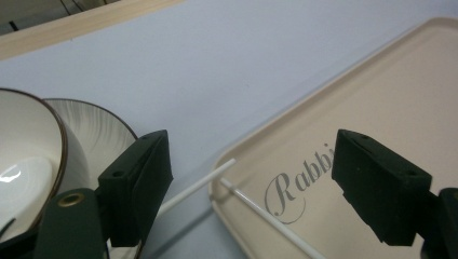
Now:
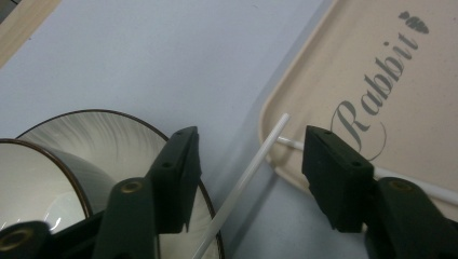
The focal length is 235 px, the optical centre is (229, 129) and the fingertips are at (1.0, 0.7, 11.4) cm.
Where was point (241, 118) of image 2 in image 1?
[203, 157]
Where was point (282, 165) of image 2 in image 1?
[220, 203]
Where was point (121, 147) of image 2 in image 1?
[101, 141]
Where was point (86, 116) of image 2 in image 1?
[87, 107]
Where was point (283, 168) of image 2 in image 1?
[220, 207]
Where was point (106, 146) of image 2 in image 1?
[89, 136]
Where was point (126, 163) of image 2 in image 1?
[98, 156]
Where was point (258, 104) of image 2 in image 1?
[220, 152]
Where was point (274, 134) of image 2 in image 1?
[219, 170]
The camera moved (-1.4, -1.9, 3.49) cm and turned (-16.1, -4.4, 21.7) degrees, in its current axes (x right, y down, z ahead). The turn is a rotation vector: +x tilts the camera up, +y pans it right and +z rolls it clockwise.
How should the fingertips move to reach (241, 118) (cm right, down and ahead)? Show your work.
In image 1: (203, 157)
Lens distortion: small
Without the rotation = (203, 157) rotated by (16.1, 4.4, -21.7) degrees = (221, 96)
Disparity in y = 96 - 118 = -22 px
Pixels from centre = 96 - 129 = -33 px
Depth = (focal length * move down - pixels from centre * move ahead) / disparity = (235 * (-1.9) - (-33) * 3.49) / (-22) = (-446.5 - (-115.17)) / (-22) = -331.33 / (-22) = 15.1 cm
Right of the camera = (x - centre x) * depth / focal length = (241 - 229) * 15.1 / 235 = 0.8 cm
Down from the camera = (y - centre y) * depth / focal length = (118 - 129) * 15.1 / 235 = -0.7 cm
Offset = (right, down, depth) - fingertips = (0.8, -0.7, 15.1) - (1.0, 0.7, 11.4) = (-0.2, -1.4, 3.7) cm
If I closed now, would that point be between the fingertips? no
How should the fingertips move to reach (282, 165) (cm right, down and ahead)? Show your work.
In image 1: (220, 203)
Lens distortion: small
Without the rotation = (220, 203) rotated by (16.1, 4.4, -21.7) degrees = (252, 131)
Disparity in y = 131 - 165 = -34 px
Pixels from centre = 131 - 129 = 2 px
Depth = (focal length * move down - pixels from centre * move ahead) / disparity = (235 * (-1.9) - 2 * 3.49) / (-34) = (-446.5 - 6.98) / (-34) = -453.48 / (-34) = 13.3 cm
Right of the camera = (x - centre x) * depth / focal length = (282 - 229) * 13.3 / 235 = 3.0 cm
Down from the camera = (y - centre y) * depth / focal length = (165 - 129) * 13.3 / 235 = 2.0 cm
Offset = (right, down, depth) - fingertips = (3.0, 2.0, 13.3) - (1.0, 0.7, 11.4) = (2.0, 1.3, 1.9) cm
If I closed now, would that point be between the fingertips? no
